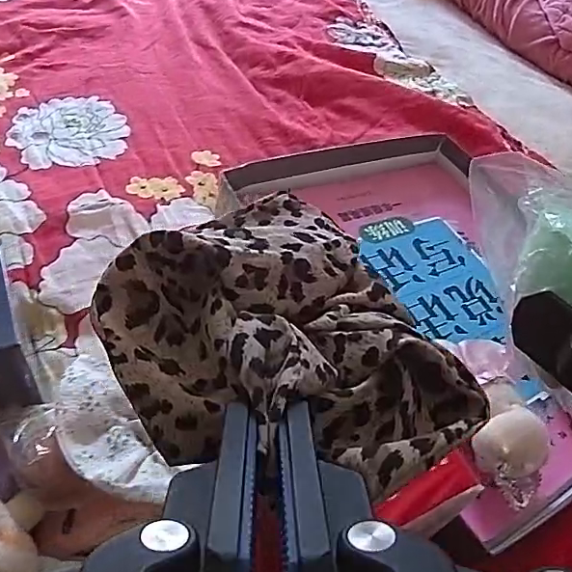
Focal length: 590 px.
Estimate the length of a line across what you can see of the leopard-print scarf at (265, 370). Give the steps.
True size ≈ 6.6 cm
Edges: (165, 458), (376, 274)
Apparent size = √((376 - 165)² + (458 - 274)²) = 280 px
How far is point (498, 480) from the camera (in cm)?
28.3
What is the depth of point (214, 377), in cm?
12.4
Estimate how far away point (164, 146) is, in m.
0.470
